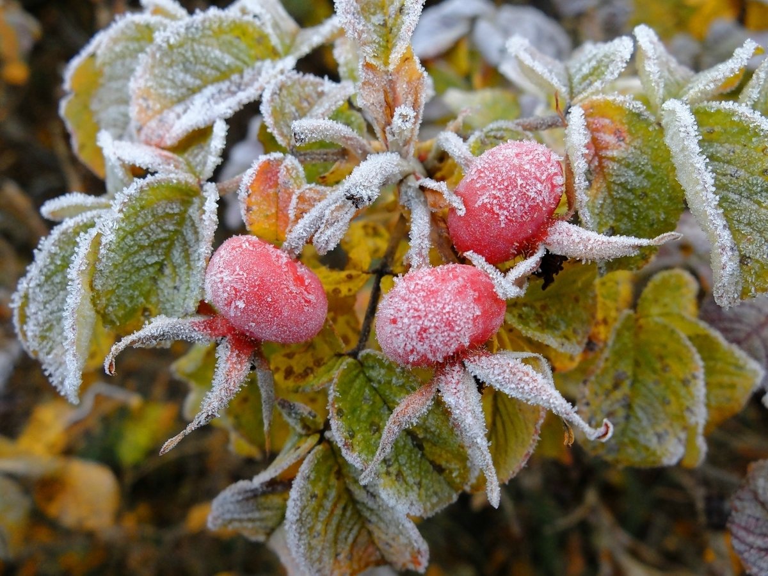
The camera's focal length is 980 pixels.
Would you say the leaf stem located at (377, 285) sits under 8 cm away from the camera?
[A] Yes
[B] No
B
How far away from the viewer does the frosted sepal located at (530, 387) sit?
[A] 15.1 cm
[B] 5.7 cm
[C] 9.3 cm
A
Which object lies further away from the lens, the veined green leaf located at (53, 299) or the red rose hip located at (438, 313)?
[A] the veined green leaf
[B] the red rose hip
A
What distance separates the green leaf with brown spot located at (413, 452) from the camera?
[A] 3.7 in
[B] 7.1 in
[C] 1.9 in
B
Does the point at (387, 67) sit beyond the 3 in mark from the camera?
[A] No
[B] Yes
B
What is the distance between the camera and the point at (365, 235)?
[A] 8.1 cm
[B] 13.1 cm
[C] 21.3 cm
C
